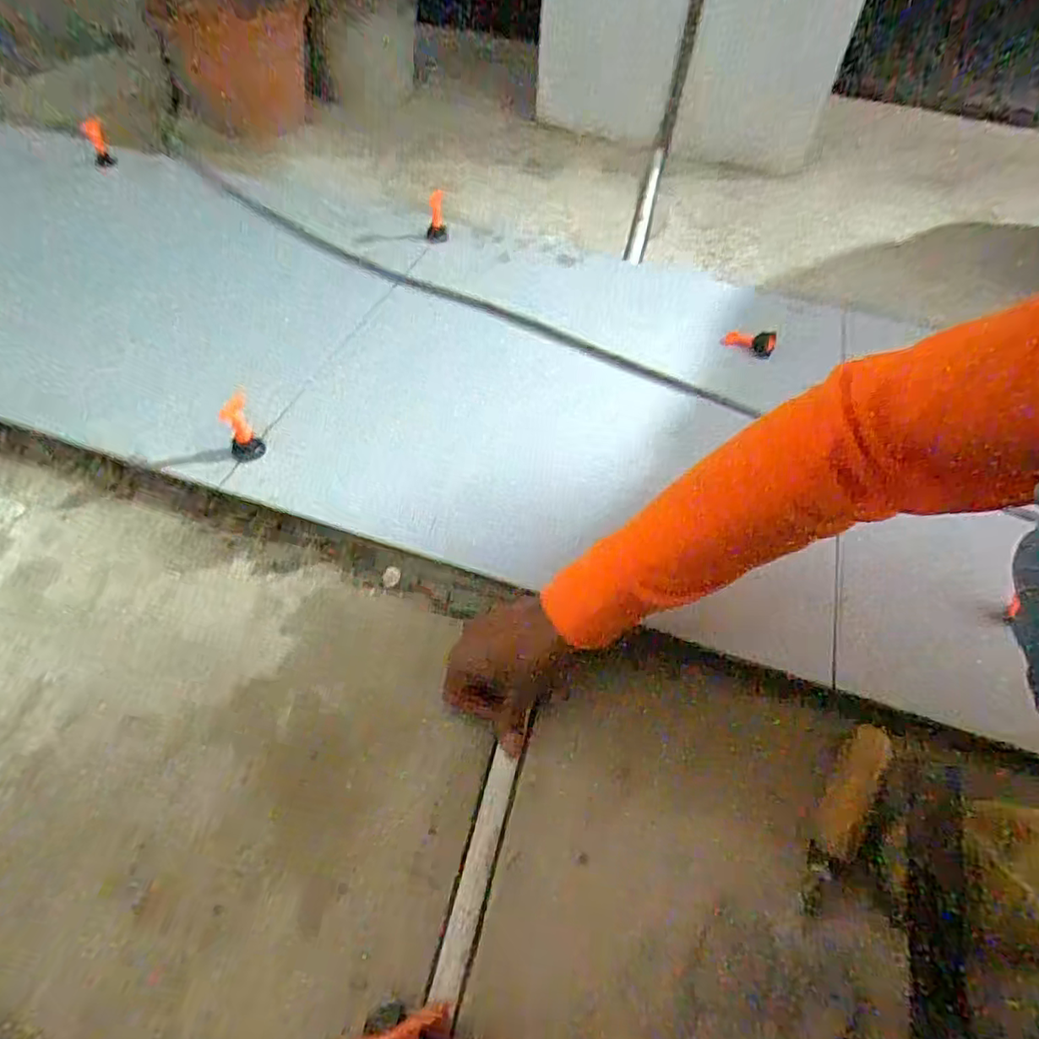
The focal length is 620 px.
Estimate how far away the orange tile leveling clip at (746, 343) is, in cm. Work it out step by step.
Edges: (721, 342), (776, 341)
True size ~ 7.7 cm
Size in pixels = sqrt((776 - 721)**2 + (342 - 341)**2) = 55 px
Depth = focal length * true size / size in pixels = 620 * 7.7 / 55 = 86.8 cm
